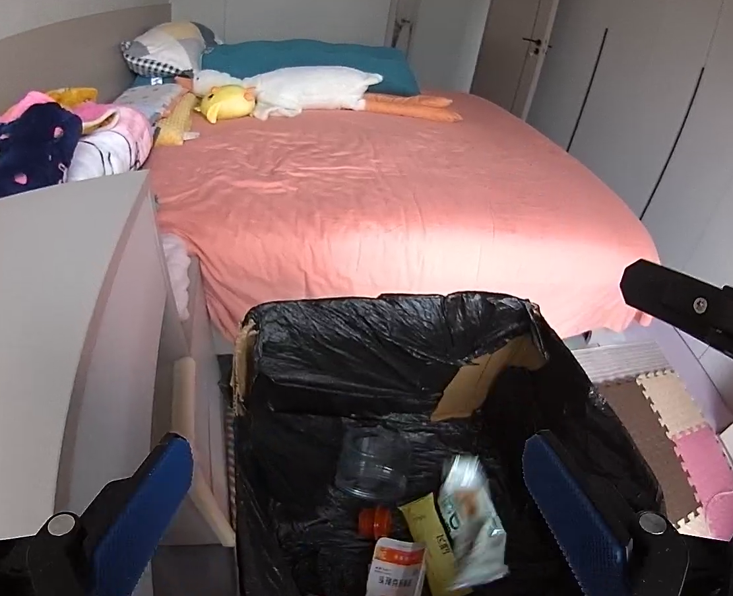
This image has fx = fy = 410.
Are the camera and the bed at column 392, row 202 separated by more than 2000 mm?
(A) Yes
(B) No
B
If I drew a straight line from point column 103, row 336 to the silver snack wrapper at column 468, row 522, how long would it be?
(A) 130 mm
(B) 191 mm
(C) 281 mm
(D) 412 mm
D
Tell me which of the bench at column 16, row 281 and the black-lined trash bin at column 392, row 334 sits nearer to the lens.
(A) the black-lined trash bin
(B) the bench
B
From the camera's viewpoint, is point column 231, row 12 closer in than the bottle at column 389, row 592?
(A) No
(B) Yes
A
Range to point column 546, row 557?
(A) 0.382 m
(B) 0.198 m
A
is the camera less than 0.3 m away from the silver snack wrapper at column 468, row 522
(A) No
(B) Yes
A
